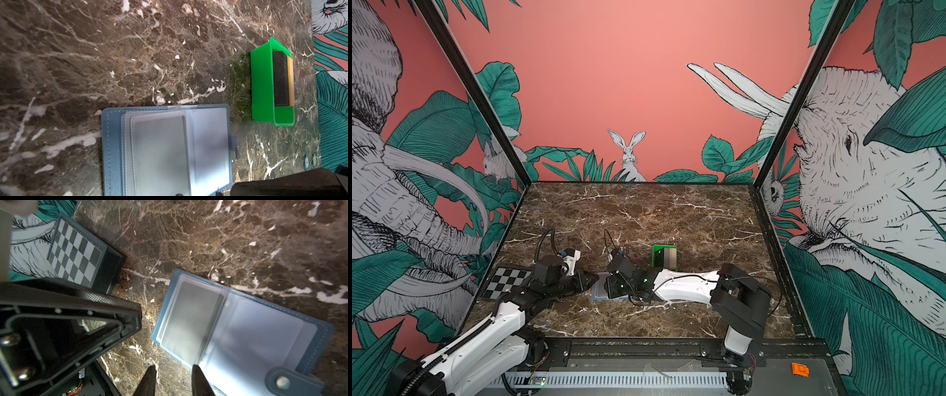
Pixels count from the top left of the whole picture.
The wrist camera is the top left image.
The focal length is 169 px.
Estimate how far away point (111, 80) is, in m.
0.139
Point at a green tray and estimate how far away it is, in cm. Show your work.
Position in the image: (261, 85)
Endpoints: (271, 37), (273, 123)
Span in the image = √((273 − 271)² + (123 − 37)²) = 86 px
Real span ≈ 12.6 cm
Depth = focal length × real span / span in the image = 169 × 12.6 / 86 = 24.8 cm
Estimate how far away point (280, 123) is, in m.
0.294
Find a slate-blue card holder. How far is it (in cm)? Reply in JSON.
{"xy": [115, 168], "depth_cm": 13.1}
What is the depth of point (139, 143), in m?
0.143
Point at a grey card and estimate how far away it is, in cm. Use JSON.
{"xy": [161, 163], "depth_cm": 15.7}
